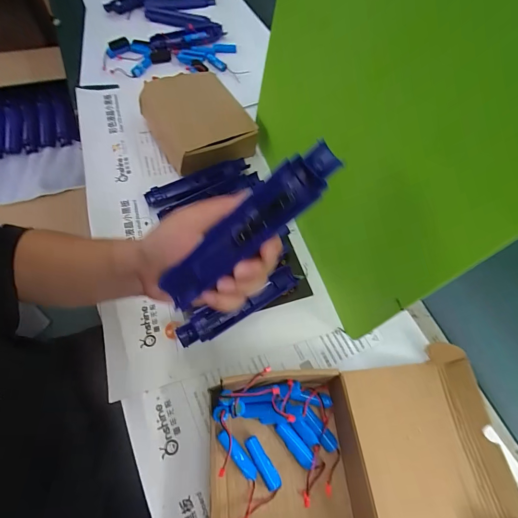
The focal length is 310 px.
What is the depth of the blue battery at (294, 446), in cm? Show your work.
Edge pixels: (277, 423), (311, 468)
Physical size ≈ 6.0 cm
Size in the image = √((311 − 277)² + (468 − 423)²) = 56 px
Depth = focal length × physical size ÷ size in the image = 310 × 6.0 ÷ 56 = 33.2 cm
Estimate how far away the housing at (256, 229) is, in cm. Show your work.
Edge pixels: (170, 296), (333, 152)
Physical size ≈ 17.1 cm
Size in the image = √((333 − 170)² + (296 − 152)²) = 217 px
Depth = focal length × physical size ÷ size in the image = 310 × 17.1 ÷ 217 = 24.4 cm
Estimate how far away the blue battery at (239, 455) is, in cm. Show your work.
Edge pixels: (220, 431), (256, 480)
Physical size ≈ 6.3 cm
Size in the image = √((256 − 220)² + (480 − 431)²) = 61 px
Depth = focal length × physical size ÷ size in the image = 310 × 6.3 ÷ 61 = 32.0 cm
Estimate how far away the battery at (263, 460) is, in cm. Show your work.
Edge pixels: (249, 437), (277, 490)
Physical size ≈ 6.3 cm
Size in the image = √((277 − 249)² + (490 − 437)²) = 60 px
Depth = focal length × physical size ÷ size in the image = 310 × 6.3 ÷ 60 = 32.5 cm
